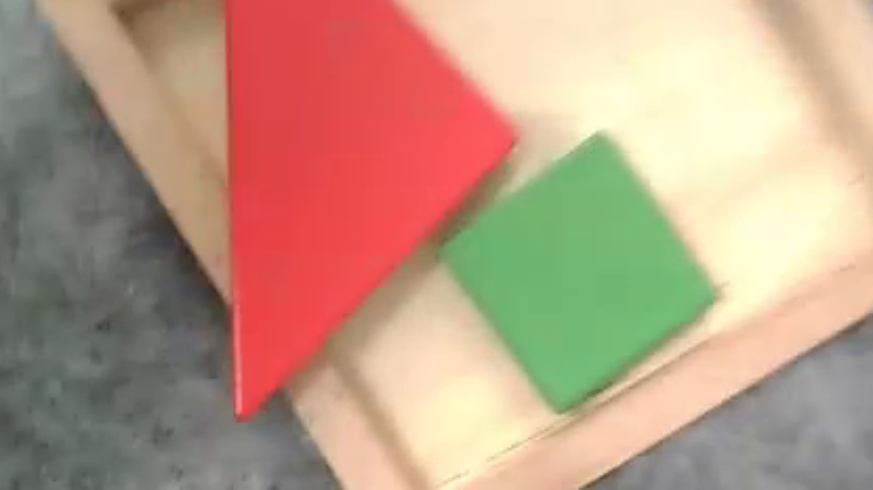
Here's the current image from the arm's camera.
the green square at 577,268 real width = 1.3 inches.
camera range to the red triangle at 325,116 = 6.3 inches.
